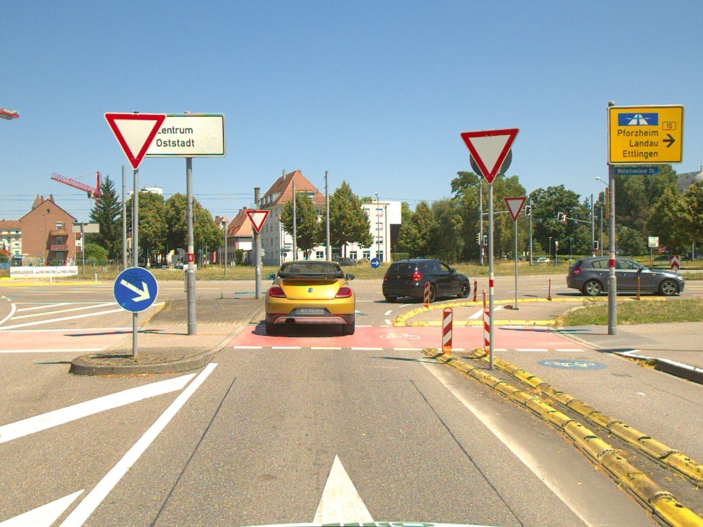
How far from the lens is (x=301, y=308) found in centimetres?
1324

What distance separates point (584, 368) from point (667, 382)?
1.28m

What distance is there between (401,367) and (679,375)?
148 inches

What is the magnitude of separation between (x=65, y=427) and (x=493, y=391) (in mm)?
4765

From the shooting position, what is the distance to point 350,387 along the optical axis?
8.53 meters

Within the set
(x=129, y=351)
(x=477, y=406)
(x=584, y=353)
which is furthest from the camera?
(x=584, y=353)

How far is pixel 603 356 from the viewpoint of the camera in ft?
37.7

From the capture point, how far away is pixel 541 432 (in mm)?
6350

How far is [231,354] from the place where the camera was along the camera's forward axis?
11.2 meters

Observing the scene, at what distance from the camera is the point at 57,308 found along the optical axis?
24.9 m

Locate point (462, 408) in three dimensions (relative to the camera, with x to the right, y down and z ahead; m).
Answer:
(1.16, 1.44, 7.42)

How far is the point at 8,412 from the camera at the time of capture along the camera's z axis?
7.17 m

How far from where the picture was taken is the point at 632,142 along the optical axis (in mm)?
14260

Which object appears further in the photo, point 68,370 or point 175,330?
point 175,330

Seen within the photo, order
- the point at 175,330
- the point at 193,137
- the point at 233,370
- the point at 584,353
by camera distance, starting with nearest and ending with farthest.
1. the point at 233,370
2. the point at 584,353
3. the point at 193,137
4. the point at 175,330

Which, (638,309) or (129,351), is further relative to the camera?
(638,309)

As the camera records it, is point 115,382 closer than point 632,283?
Yes

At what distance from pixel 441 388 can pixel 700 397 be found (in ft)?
9.59

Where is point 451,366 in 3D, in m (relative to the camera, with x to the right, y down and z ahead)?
(1.46, 1.43, 10.39)

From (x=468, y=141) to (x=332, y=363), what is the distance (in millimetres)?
3612

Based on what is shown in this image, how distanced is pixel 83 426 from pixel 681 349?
948cm

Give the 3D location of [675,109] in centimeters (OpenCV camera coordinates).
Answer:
(645, -293, 1423)

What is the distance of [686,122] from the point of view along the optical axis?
562 inches
